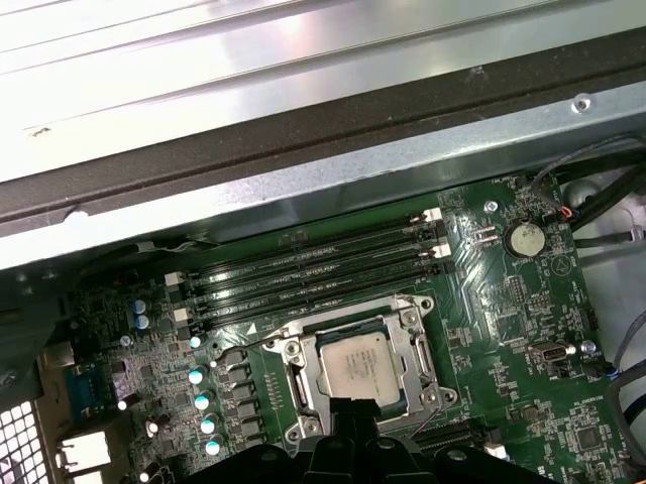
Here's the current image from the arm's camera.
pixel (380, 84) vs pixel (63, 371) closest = pixel (63, 371)
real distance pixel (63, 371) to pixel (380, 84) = 26.0 cm
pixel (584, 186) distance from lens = 25.3 cm
